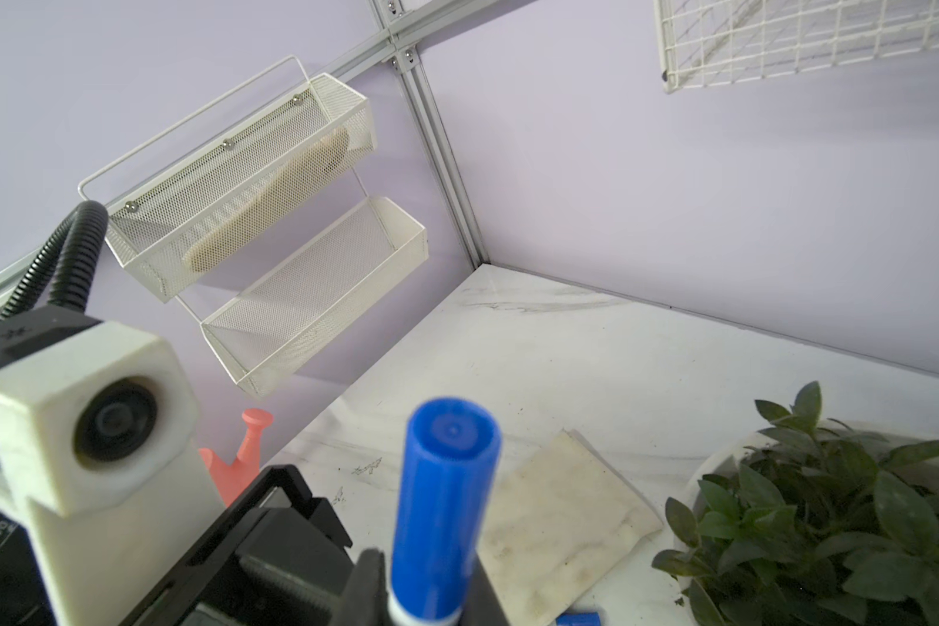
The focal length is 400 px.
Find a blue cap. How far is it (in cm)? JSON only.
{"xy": [435, 598], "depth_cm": 6.0}
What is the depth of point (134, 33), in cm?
45.4
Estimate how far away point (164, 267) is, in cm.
42.0
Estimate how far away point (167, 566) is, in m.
0.121
